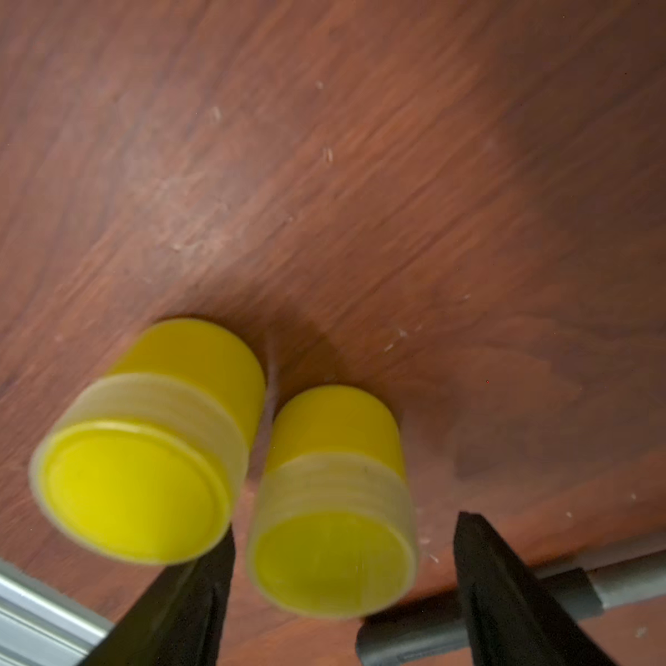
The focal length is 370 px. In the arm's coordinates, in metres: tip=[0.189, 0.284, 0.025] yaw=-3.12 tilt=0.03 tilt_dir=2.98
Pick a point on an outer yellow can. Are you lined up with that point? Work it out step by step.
Outer yellow can: pixel (144, 460)
Going straight down, the gripper lands at: (348, 540)
Error right in the image ≈ -0.035 m
Error up in the image ≈ 0.041 m
Image right, in the arm's axes = (cos(yaw), sin(yaw)) = (cos(-3.12), sin(-3.12)) = (-1.000, -0.022)
Image up, in the arm's axes = (-sin(yaw), cos(yaw)) = (0.022, -1.000)
Move = error right × image right + error up × image up = -0.035 × (-1.000, -0.022) + 0.041 × (0.022, -1.000) = (0.036, -0.040) m
Target = tip + move = (0.189, 0.284) + (0.036, -0.040) = (0.225, 0.244) m
Distance to move = √(0.036² + (-0.040)²) = 0.054 m
Lined up (within 0.02 m)? 0.054 ≥ 0.02, so no
